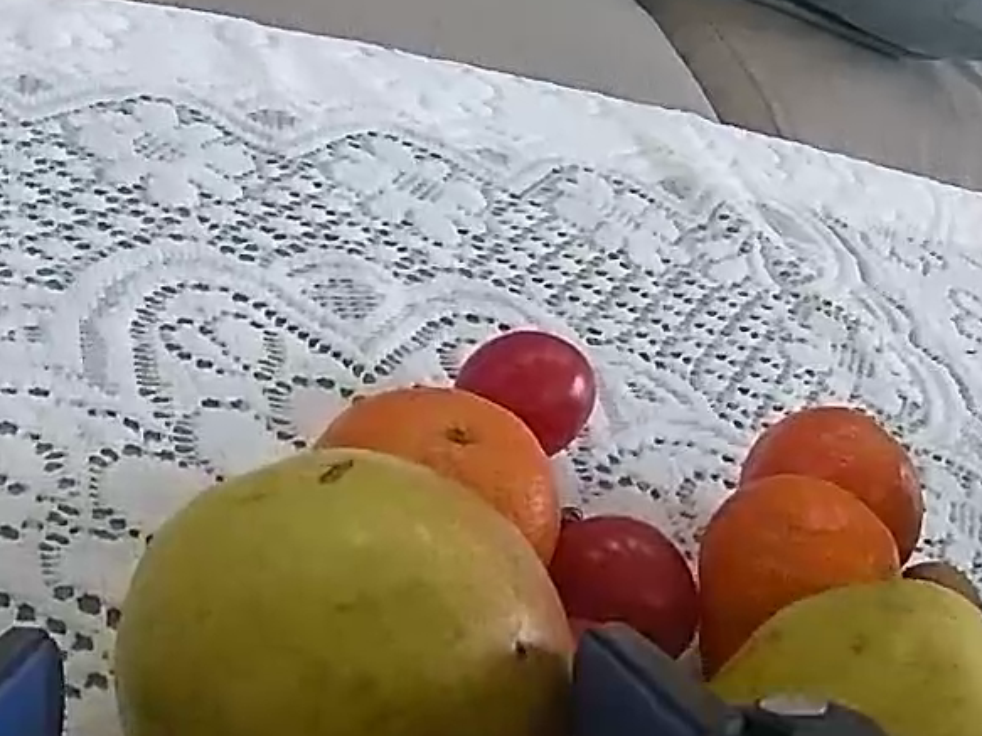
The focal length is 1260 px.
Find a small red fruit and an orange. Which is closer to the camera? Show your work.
Small red fruit: at (529, 371), depth ≈ 27.1 cm
Orange: at (455, 432), depth ≈ 21.9 cm
Compare the depths: 21.9 < 27.1
Closer: orange
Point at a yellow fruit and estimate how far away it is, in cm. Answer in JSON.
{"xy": [342, 652], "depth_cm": 15.2}
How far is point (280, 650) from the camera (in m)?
0.153
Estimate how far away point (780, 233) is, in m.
0.439
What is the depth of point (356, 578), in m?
0.156
